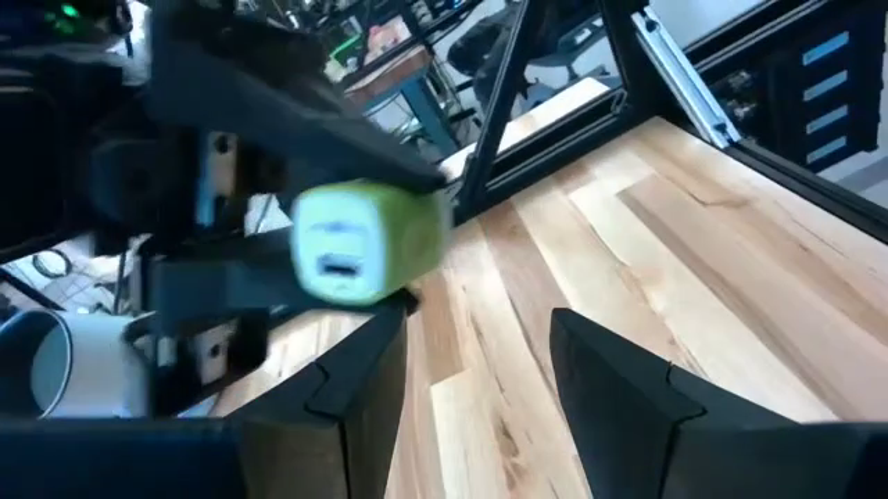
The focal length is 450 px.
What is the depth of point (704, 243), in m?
0.34
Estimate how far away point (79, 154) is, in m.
0.13
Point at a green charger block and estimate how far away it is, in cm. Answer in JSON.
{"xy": [371, 229], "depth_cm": 11.0}
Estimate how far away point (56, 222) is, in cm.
12.8
